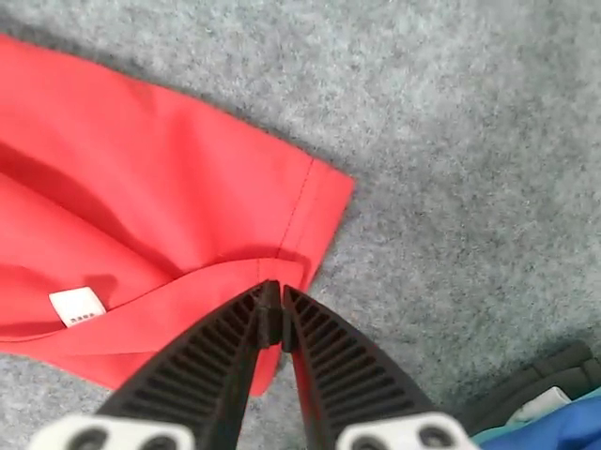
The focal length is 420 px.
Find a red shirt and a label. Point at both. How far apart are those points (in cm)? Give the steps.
Red shirt: at (141, 207), depth: about 15.5 cm
Label: at (77, 305), depth: about 16.1 cm
Gap in the image plane: about 4.5 cm
Depth gap = 16.1 - 15.5 = 0.6 cm
Straight-line distance = sqrt(gap in the image plane^2 + depth gap^2) = sqrt(4.5^2 + 0.6^2) = 4.5 cm
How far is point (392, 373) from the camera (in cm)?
9.1
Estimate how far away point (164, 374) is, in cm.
8.8
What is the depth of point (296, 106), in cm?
16.6
